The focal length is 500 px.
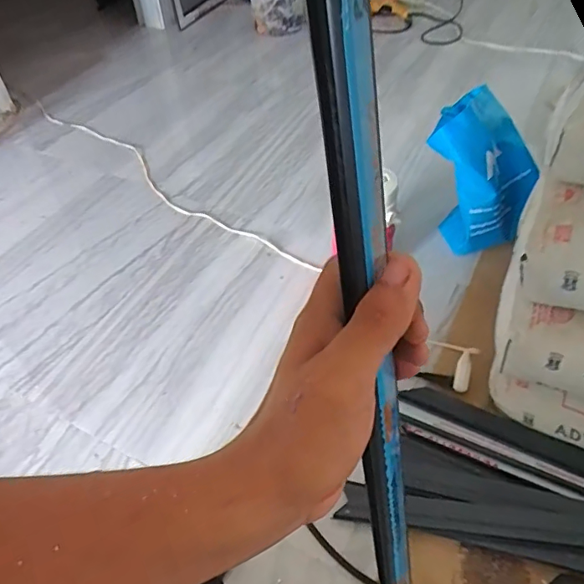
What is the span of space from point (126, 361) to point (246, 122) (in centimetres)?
98.1

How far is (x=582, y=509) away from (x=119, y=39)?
7.488 ft

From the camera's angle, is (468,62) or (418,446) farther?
(468,62)

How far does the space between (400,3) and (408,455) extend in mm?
2376

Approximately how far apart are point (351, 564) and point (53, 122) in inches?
64.05

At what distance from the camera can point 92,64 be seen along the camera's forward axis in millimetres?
2140

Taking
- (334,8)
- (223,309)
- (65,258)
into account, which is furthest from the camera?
(65,258)

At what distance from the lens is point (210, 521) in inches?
7.84

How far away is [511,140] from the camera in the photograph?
105.9 cm

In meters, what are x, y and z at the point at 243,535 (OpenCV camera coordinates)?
(-0.019, 0.098, 0.203)

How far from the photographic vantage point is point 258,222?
4.186 ft

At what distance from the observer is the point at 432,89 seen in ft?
5.909

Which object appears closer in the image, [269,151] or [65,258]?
[65,258]

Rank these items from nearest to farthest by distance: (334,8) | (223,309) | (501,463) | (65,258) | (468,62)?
(334,8) < (501,463) < (223,309) < (65,258) < (468,62)

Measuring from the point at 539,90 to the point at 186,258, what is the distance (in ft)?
5.193

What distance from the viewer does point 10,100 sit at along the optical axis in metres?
1.653

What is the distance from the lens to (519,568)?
0.659m

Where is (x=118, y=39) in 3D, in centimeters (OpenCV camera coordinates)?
(-73.4, -106.6, 212.1)

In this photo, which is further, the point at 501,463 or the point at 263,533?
the point at 501,463

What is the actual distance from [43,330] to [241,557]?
91.4cm

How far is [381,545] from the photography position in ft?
0.984

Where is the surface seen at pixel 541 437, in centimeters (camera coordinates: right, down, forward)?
(39.0, 22.7, 78.4)

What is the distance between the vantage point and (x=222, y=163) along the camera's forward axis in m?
1.452
